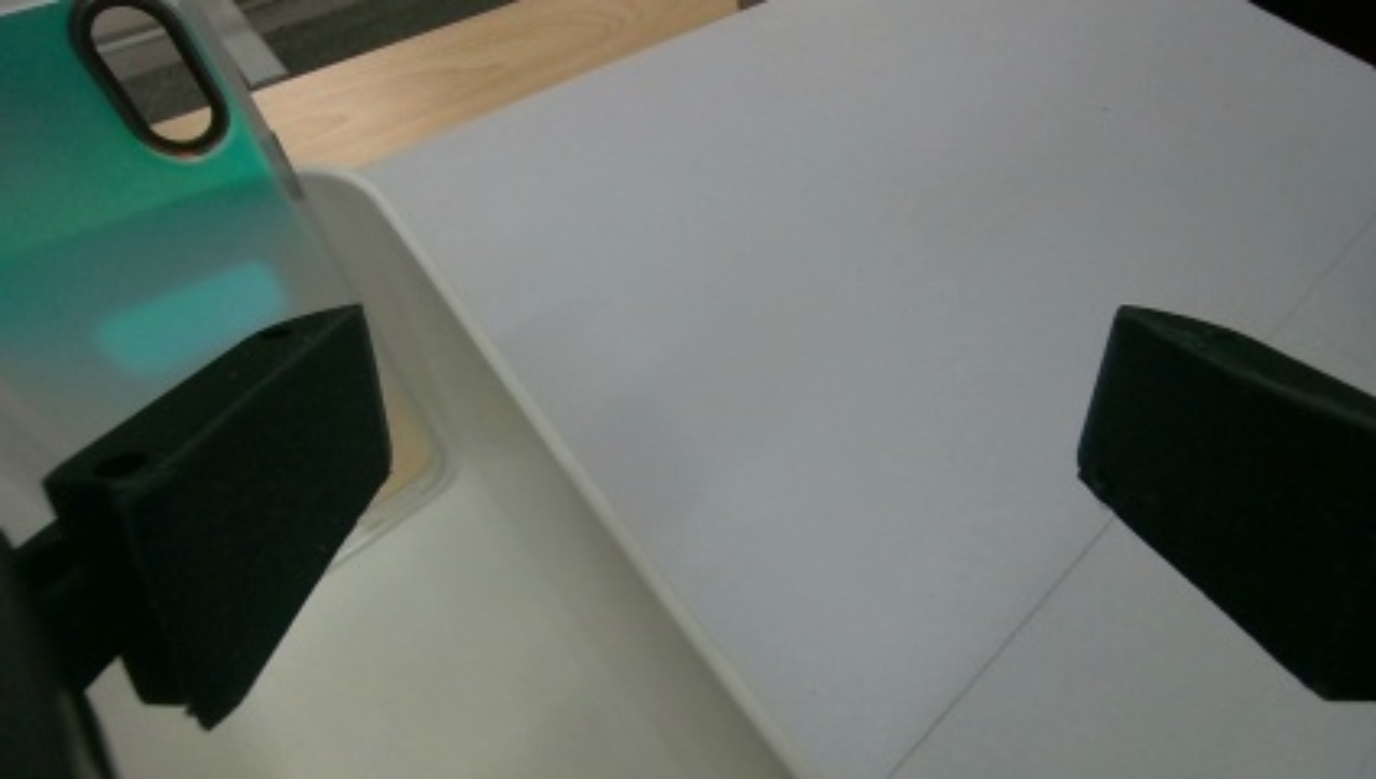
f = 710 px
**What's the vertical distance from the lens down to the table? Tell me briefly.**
The camera is at 21.6 cm.

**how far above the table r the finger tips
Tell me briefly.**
The tips are 12.8 cm up.

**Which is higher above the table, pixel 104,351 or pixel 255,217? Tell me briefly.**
Pixel 255,217 is higher.

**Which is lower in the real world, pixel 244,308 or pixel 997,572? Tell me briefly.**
It's pixel 997,572.

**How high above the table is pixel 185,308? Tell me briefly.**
It's 7.0 cm up.

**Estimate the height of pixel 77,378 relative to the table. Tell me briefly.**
Its height is 6.1 cm.

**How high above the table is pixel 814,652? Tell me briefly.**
Its height is 0.0 cm.

